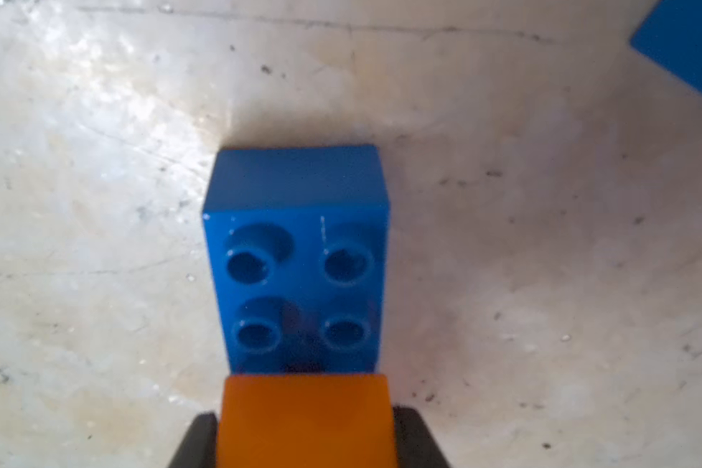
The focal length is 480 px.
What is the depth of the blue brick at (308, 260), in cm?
8.6
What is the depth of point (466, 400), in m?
0.140
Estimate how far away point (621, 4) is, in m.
0.083
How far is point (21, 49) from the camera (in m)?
0.085
